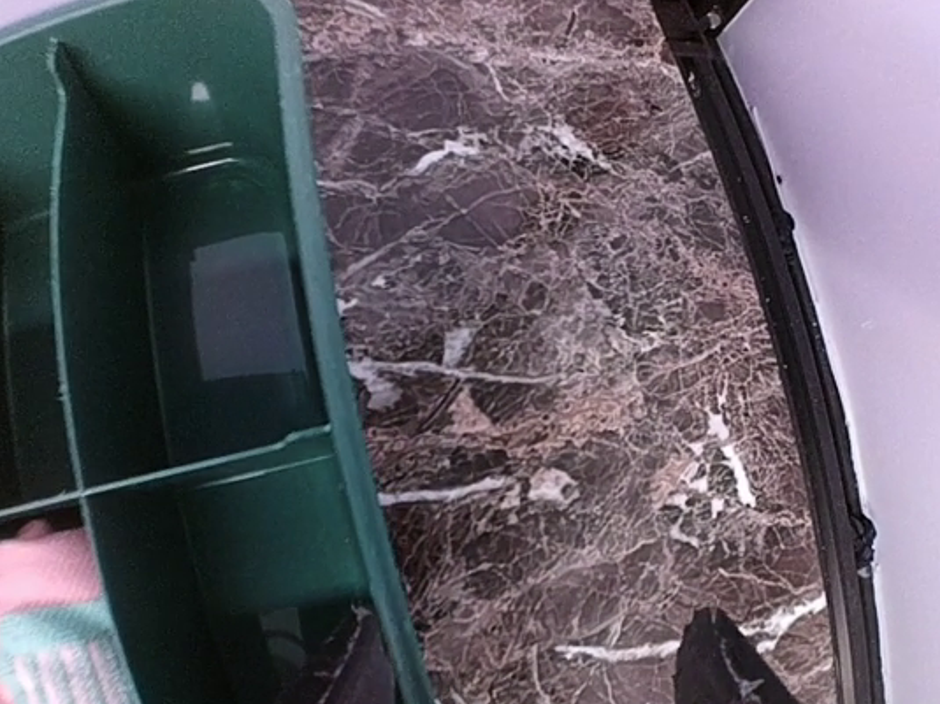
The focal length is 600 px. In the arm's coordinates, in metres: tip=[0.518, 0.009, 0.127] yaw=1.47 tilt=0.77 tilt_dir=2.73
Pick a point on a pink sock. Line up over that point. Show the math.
Pink sock: pixel (58, 680)
Going straight down, the gripper lands at: (440, 551)
Offset right in the image ~ -0.101 m
Offset up in the image ~ -0.029 m
Image right, in the arm's axes = (cos(yaw), sin(yaw)) = (cos(1.47), sin(1.47)) = (0.101, 0.995)
Image up, in the arm's axes = (-sin(yaw), cos(yaw)) = (-0.995, 0.101)
Move = offset right * image right + offset up * image up = -0.101 * (0.101, 0.995) + (-0.029) * (-0.995, 0.101) = (0.019, -0.103) m
Target = tip + move = (0.518, 0.009) + (0.019, -0.103) = (0.537, -0.094) m
Length of the move = sqrt(0.019**2 + (-0.103)**2) = 0.105 m
Lined up to begin with (within 0.02 m)? 0.105 >= 0.02, so no
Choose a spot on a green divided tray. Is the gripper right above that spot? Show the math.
Green divided tray: pixel (171, 404)
Going straight down, the gripper lands at: (440, 551)
Offset right in the image ~ -0.089 m
Offset up in the image ~ 0.044 m
Image right, in the arm's axes = (cos(yaw), sin(yaw)) = (cos(1.47), sin(1.47)) = (0.101, 0.995)
Image up, in the arm's axes = (-sin(yaw), cos(yaw)) = (-0.995, 0.101)
Move = offset right * image right + offset up * image up = -0.089 * (0.101, 0.995) + 0.044 * (-0.995, 0.101) = (-0.053, -0.084) m
Target = tip + move = (0.518, 0.009) + (-0.053, -0.084) = (0.465, -0.075) m
Length of the move = sqrt((-0.053)**2 + (-0.084)**2) = 0.099 m
Lined up (within 0.02 m)? 0.099 >= 0.02, so no
